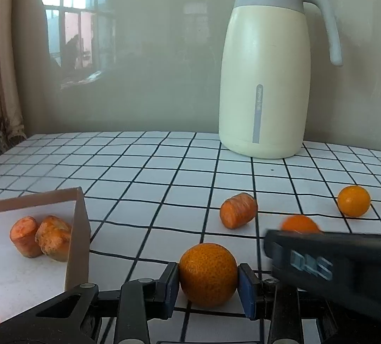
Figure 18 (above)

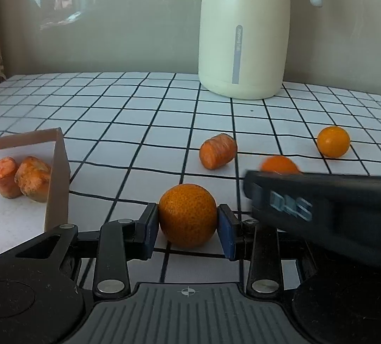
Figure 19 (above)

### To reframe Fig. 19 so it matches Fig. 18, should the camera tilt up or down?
up

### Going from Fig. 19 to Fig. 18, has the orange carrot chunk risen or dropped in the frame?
dropped

